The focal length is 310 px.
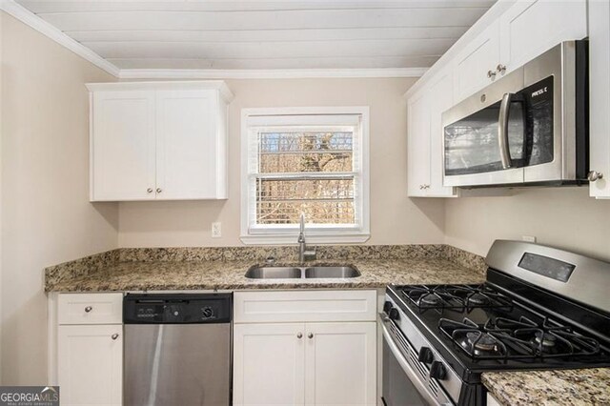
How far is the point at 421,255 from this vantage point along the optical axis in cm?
237

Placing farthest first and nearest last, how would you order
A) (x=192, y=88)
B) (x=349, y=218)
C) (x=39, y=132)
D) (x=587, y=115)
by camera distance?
(x=349, y=218), (x=192, y=88), (x=39, y=132), (x=587, y=115)

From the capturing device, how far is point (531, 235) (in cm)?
154

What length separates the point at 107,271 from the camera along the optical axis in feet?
6.80

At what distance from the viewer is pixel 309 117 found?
7.77 feet

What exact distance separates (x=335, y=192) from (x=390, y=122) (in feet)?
2.23

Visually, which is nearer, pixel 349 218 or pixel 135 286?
pixel 135 286

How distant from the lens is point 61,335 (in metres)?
1.72

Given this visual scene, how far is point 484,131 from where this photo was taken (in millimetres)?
1252

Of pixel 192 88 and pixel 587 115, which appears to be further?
pixel 192 88

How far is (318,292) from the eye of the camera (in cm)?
177

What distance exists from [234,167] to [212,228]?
0.50 metres

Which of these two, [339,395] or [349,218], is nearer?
[339,395]

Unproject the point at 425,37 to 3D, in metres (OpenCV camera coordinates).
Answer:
(0.73, -1.01, 1.89)

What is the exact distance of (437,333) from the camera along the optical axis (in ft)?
3.68

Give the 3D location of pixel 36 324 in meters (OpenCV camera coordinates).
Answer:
(-1.45, 0.65, 1.67)

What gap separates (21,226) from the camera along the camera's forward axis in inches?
62.3

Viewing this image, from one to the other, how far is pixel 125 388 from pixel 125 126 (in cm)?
158

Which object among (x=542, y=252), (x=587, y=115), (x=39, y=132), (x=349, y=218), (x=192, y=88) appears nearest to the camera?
(x=587, y=115)

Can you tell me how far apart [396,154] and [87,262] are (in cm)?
227

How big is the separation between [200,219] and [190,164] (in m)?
0.50

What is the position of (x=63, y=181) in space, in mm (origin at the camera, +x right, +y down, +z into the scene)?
(-1440, -128, 1850)

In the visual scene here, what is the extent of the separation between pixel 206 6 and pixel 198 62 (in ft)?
2.19
